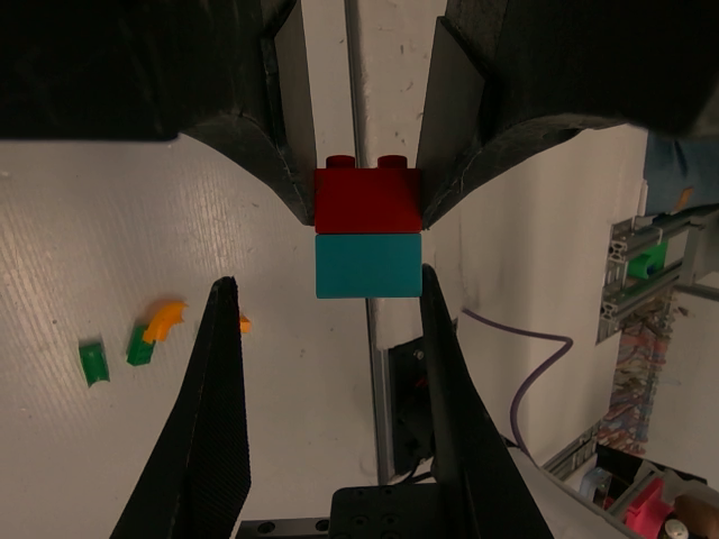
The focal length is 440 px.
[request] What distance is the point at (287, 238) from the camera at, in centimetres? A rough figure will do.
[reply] 42
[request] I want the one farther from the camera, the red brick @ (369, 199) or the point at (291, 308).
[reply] point at (291, 308)
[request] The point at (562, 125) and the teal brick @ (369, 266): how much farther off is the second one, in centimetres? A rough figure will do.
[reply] 6
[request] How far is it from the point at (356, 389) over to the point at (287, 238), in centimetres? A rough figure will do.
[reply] 21
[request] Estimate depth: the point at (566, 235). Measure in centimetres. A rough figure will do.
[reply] 69
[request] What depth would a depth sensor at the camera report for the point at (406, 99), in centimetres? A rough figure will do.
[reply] 44
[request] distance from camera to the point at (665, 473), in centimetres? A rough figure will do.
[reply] 138
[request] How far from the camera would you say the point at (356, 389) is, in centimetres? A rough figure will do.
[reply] 52
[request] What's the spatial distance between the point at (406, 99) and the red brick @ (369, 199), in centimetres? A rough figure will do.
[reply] 35
